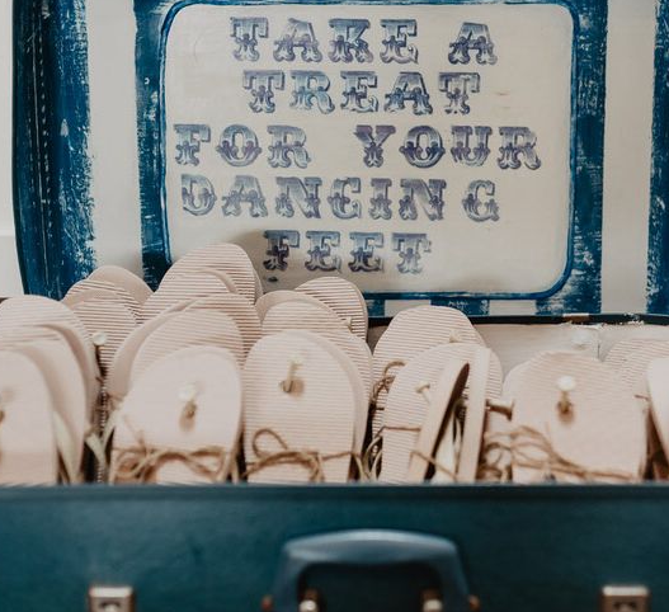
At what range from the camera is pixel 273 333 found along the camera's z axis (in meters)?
0.96

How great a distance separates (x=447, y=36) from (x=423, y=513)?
2.01 ft

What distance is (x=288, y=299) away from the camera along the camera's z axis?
1044 millimetres

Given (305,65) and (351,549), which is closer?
(351,549)

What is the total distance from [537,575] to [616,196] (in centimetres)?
57

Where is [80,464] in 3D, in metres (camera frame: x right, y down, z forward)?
(-0.22, 0.13, 0.78)

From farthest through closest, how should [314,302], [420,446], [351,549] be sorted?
[314,302], [420,446], [351,549]

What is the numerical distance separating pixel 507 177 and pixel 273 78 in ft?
0.97

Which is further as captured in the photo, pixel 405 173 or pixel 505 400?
pixel 405 173

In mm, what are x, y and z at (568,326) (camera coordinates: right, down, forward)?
(275, 25, 1110)

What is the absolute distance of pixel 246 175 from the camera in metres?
1.11

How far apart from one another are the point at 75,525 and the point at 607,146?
2.45 ft

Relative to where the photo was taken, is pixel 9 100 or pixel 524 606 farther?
pixel 9 100

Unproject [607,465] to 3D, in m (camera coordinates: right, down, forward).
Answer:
(0.22, 0.13, 0.77)

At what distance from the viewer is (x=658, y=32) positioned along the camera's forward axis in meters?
1.07

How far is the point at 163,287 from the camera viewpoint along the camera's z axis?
1.01m

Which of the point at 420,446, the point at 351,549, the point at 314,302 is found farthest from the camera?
the point at 314,302

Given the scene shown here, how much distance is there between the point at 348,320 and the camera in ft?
3.44

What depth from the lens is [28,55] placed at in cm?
105

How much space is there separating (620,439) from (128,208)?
0.63 m

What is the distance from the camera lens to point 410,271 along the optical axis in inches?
44.6

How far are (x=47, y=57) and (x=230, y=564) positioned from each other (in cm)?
68

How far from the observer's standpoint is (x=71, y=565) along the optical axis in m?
0.67
